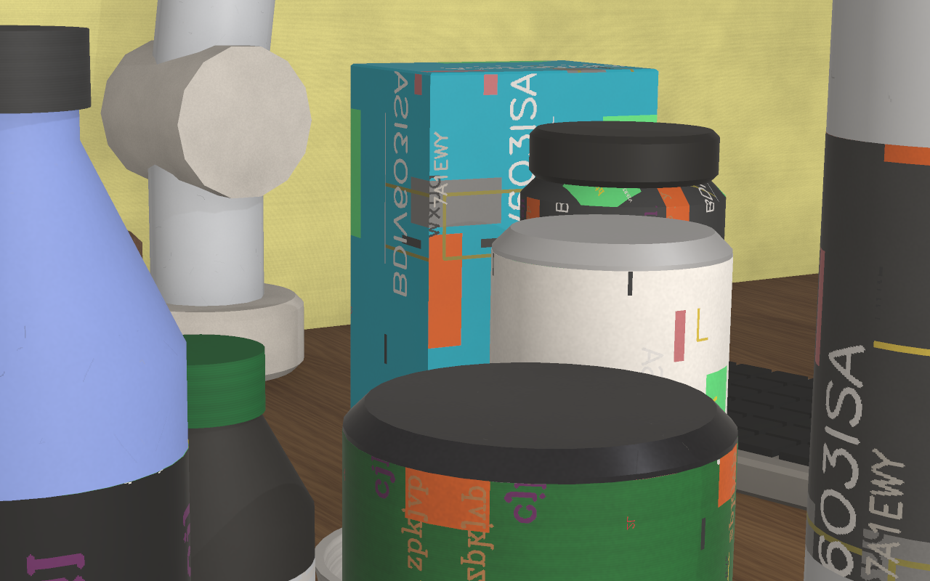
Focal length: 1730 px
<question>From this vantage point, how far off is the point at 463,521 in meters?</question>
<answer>~0.293 meters.</answer>
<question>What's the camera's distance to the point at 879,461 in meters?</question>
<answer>~0.424 meters.</answer>
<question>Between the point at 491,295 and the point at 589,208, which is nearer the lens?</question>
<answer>The point at 491,295.</answer>
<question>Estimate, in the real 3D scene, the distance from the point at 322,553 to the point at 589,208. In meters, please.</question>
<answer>~0.125 meters.</answer>
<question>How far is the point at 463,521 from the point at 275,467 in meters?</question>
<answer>~0.074 meters.</answer>
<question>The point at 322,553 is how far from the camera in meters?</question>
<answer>~0.488 meters.</answer>
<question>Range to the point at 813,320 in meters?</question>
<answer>~0.967 meters.</answer>
